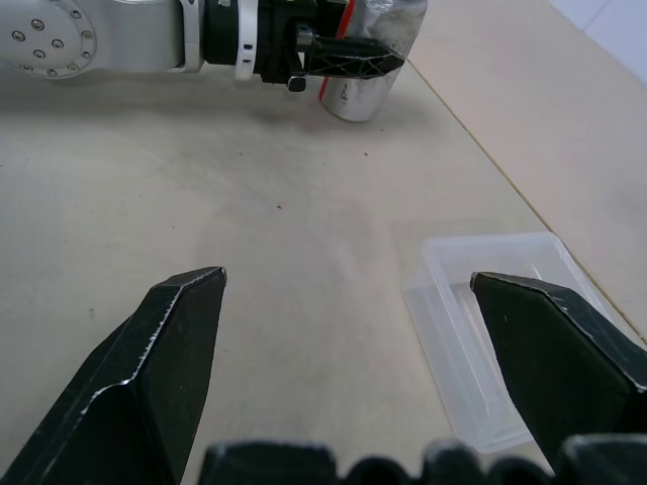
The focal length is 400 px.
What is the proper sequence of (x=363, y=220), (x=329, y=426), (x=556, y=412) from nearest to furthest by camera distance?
(x=556, y=412) < (x=329, y=426) < (x=363, y=220)

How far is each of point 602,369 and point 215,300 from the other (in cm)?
7.7

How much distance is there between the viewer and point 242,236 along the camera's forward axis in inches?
9.19

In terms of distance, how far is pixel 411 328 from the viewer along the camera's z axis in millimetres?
230

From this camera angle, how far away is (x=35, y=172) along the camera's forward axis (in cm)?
21.5

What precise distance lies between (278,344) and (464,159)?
230 mm

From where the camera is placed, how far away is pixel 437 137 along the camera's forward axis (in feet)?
1.120

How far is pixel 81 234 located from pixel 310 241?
0.125 meters

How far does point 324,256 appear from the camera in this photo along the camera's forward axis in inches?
9.54

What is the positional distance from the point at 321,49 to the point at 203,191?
0.375 feet

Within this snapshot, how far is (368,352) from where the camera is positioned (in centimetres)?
21.5

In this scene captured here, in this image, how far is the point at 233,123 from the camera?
11.09 inches

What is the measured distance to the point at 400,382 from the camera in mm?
210

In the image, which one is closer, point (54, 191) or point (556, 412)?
point (556, 412)

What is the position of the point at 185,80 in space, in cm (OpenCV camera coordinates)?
(-9.8, -11.9, 29.2)

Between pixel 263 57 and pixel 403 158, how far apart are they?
130 mm

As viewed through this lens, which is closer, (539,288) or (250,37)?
(539,288)

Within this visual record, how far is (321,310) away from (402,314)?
50 millimetres

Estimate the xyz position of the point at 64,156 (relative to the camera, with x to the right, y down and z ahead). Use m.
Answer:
(-0.145, -0.049, 0.226)

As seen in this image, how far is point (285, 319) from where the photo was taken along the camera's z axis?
21.2 centimetres

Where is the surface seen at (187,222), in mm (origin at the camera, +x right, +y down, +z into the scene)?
(-75, -11, 228)

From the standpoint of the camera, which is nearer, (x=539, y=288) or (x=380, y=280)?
(x=539, y=288)

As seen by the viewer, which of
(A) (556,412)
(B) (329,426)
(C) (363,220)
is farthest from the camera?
(C) (363,220)
